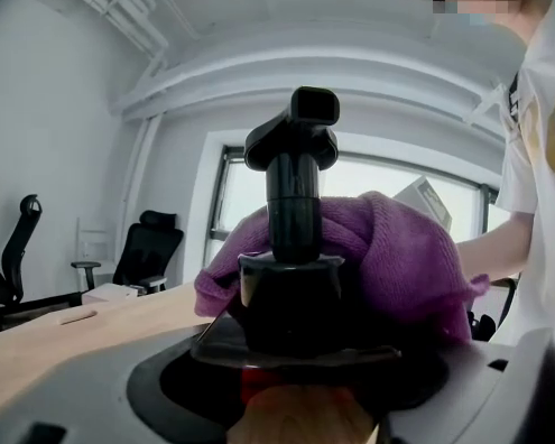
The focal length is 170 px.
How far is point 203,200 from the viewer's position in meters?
1.491

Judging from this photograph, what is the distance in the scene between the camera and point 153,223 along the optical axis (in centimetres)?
128.7

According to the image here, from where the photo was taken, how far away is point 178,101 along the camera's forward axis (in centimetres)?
119.3

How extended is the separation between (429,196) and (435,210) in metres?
0.016

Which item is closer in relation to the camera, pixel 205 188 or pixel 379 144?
pixel 379 144

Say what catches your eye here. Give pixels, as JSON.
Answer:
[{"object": "black soap dispenser", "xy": [287, 288]}, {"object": "cloth", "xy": [406, 259]}]

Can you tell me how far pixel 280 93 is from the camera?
1136 mm

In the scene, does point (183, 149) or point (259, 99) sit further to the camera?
point (183, 149)

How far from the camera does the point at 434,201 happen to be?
0.141m

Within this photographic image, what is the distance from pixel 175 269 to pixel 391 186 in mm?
1996

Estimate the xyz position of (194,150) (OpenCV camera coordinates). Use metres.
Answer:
(-0.746, -0.648, 1.418)

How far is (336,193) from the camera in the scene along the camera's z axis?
4.553 ft

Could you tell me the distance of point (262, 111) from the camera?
127.2cm

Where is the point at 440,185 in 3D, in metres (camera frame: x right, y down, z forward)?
(1.420, -0.359, 1.124)

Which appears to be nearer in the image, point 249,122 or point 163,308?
point 163,308

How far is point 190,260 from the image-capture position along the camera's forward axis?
139.3cm

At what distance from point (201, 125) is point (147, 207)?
0.976m

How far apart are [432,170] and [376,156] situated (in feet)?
1.759
